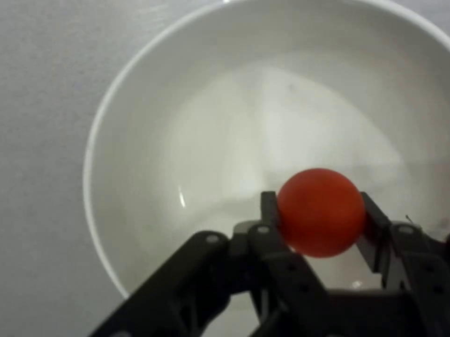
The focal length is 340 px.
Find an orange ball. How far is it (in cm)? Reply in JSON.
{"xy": [321, 212], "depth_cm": 14.6}
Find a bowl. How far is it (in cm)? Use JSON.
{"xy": [209, 136], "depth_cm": 20.1}
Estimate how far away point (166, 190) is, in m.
0.197
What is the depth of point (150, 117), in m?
0.166
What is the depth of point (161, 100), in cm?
16.5
